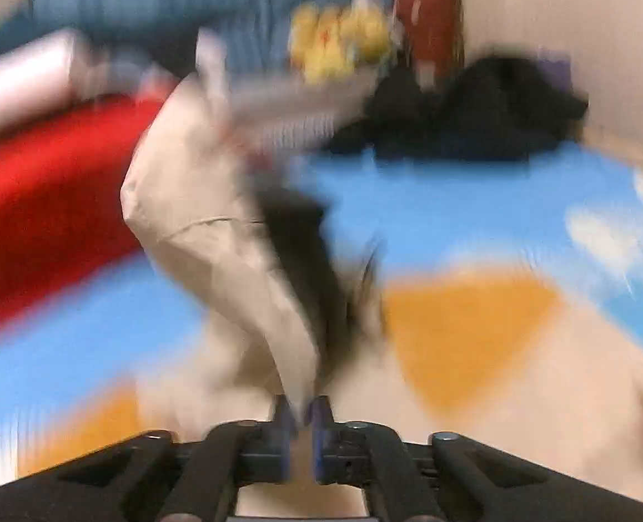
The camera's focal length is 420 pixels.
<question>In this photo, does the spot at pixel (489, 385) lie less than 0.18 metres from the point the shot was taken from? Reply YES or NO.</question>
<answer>NO</answer>
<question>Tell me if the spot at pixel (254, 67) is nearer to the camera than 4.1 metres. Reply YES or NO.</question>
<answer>YES</answer>
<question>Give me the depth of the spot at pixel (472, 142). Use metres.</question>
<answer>0.803 metres</answer>
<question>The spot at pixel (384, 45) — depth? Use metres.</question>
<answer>1.236 metres</answer>
